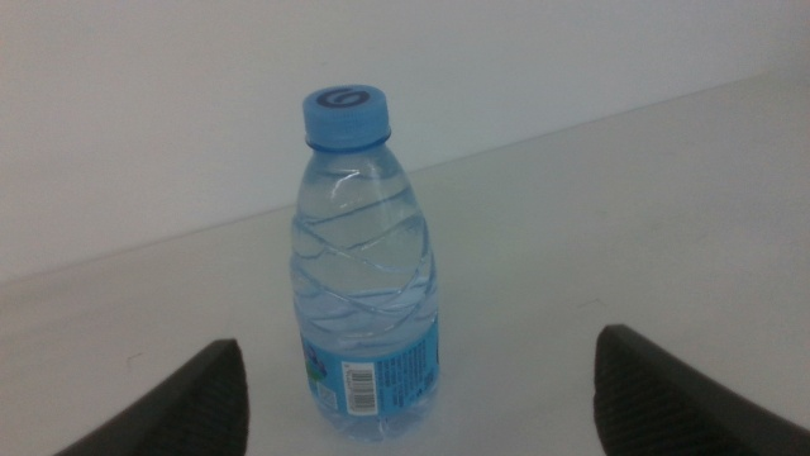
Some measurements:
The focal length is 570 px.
Prompt: What's the z-distance of the blue cap from the camera? Tell me briefly.
Response: Close to 0.220 metres.

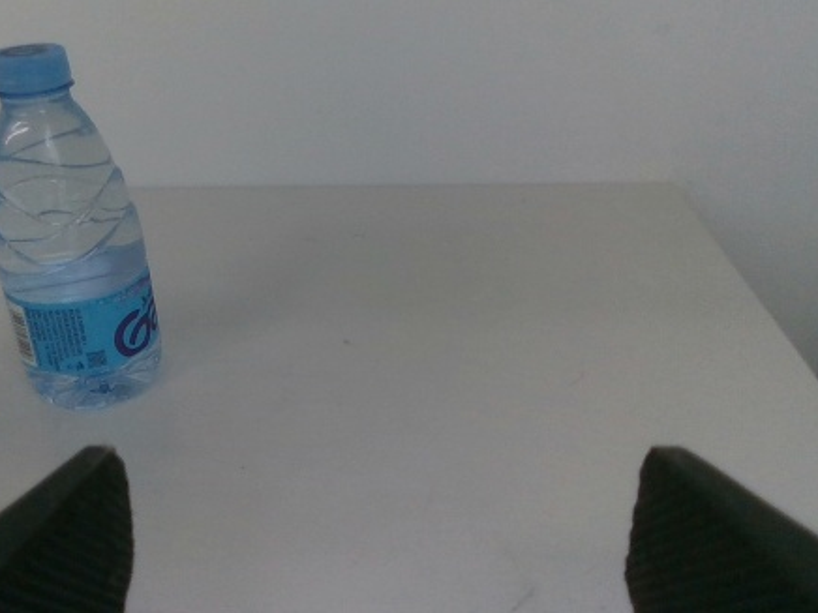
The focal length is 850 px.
Prompt: What's the z-distance of the bottle at (66, 235) from the camera? Tell me briefly.
Response: Close to 0.363 metres.

